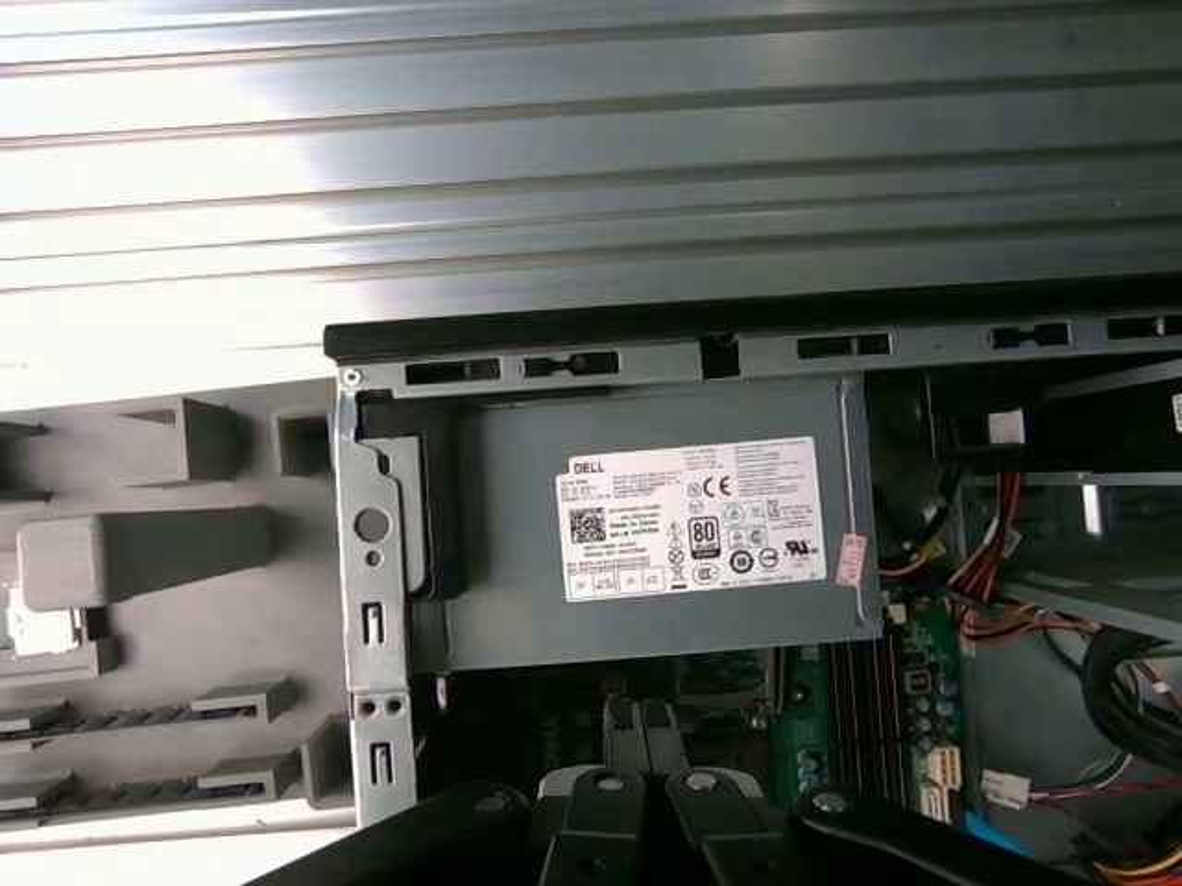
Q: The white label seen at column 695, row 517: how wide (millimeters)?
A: 41 millimeters or so.
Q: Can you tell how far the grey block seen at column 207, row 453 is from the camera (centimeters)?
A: It's roughly 34.5 centimeters from the lens.
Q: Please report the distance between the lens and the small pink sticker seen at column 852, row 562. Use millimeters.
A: 216 millimeters or so.
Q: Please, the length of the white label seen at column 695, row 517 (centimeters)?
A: Maybe 7.7 centimeters.
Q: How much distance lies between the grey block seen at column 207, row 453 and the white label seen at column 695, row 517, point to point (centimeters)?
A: My estimate is 24.9 centimeters.
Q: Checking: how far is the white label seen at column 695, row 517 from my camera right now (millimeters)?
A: About 216 millimeters.
